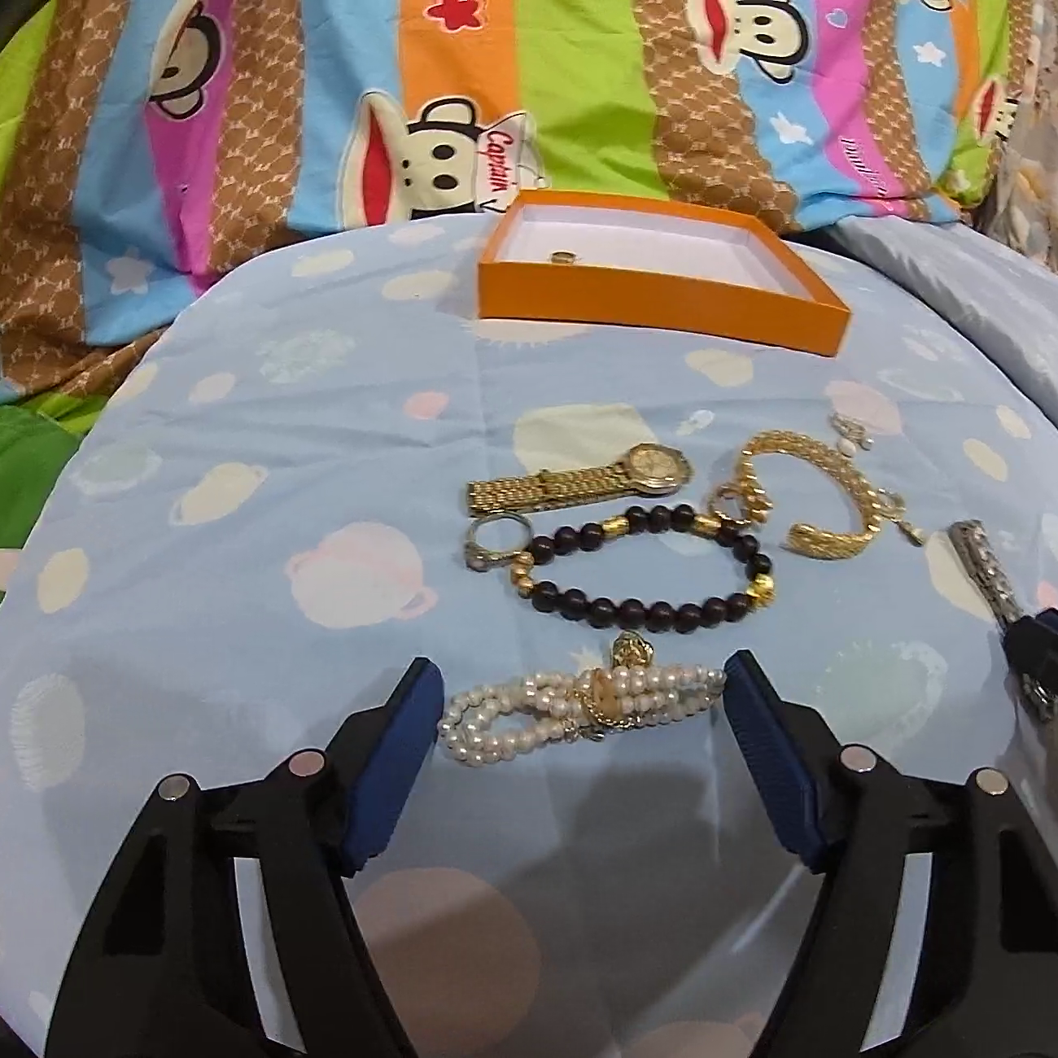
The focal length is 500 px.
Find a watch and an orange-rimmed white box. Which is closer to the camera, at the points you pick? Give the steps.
Watch: pixel (648, 468), depth ≈ 17.6 cm
Orange-rimmed white box: pixel (634, 247), depth ≈ 34.2 cm
Depths: 17.6 < 34.2
Answer: watch
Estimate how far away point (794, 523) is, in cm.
16.5
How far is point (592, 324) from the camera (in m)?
0.250
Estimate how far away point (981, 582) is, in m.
0.154
